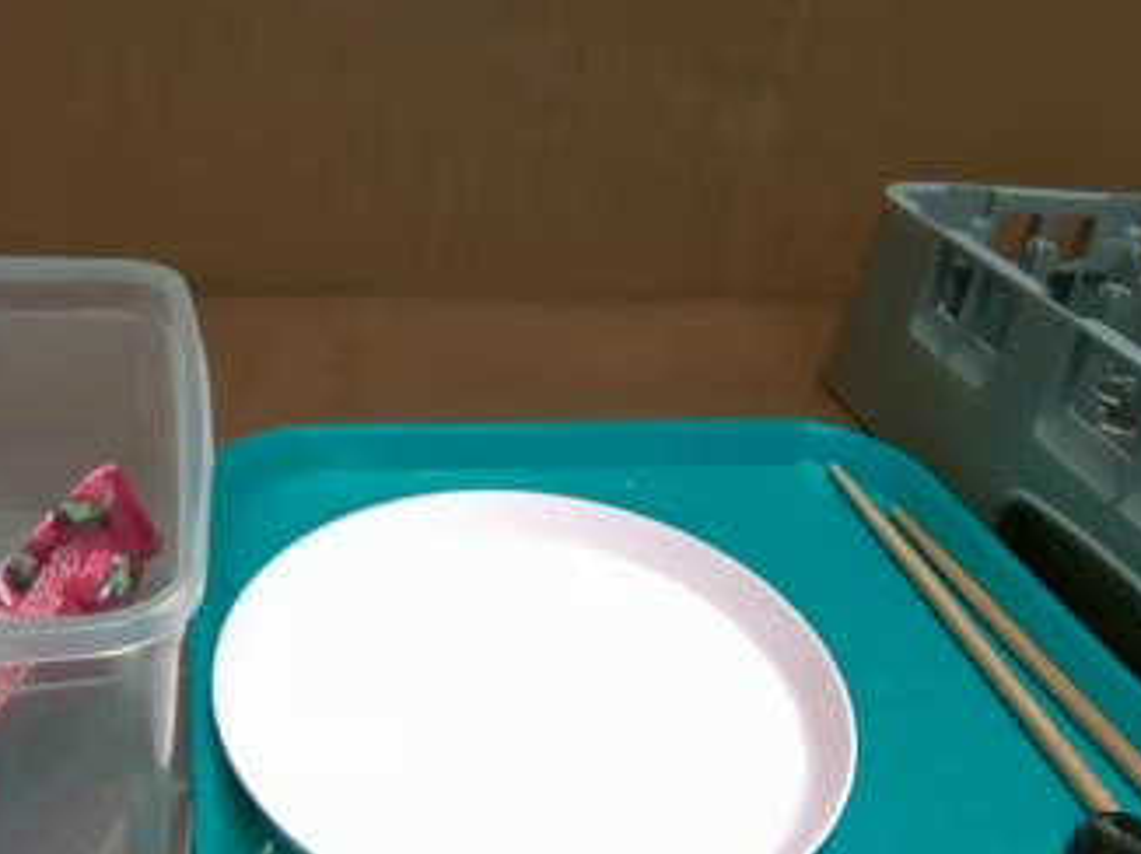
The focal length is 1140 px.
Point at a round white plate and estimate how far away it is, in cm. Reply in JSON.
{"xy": [533, 698], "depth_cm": 34.7}
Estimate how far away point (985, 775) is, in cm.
34.6
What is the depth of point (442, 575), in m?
0.39
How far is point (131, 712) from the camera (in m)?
0.22
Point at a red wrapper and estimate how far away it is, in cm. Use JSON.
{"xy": [68, 575], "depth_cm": 29.1}
